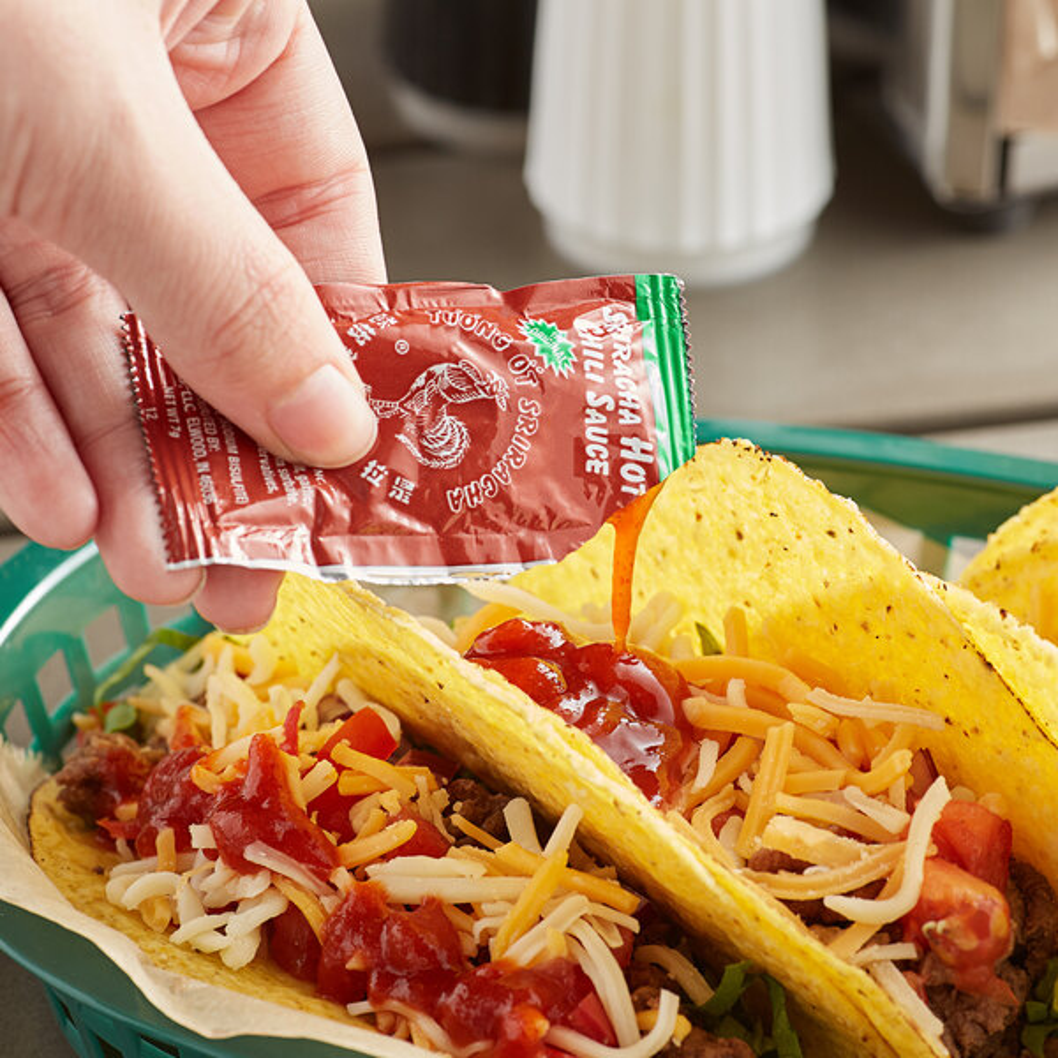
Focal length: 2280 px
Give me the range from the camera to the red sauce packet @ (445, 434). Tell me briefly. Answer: I'd say 12 inches.
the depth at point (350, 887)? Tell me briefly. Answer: That's 12 inches.
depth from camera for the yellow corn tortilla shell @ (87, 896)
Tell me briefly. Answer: Estimated at 12 inches.
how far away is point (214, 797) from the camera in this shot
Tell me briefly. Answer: Maybe 13 inches.
